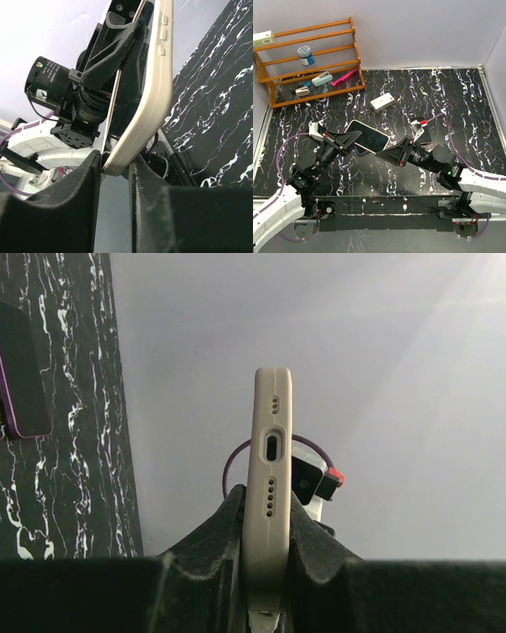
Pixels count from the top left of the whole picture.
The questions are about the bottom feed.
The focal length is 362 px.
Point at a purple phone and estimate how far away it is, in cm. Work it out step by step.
Location: (14, 366)
Opposite edges: (1, 300), (32, 437)
Apparent size = √((32 - 1)² + (437 - 300)²) = 140 px
True size ≈ 14.8 cm
Depth = focal length · true size / apparent size = 362 · 14.8 / 140 = 38.3 cm
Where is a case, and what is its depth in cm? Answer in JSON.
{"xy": [269, 459], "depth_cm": 10.6}
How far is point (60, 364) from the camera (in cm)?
49.7
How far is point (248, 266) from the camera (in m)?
0.817
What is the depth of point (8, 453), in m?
0.368
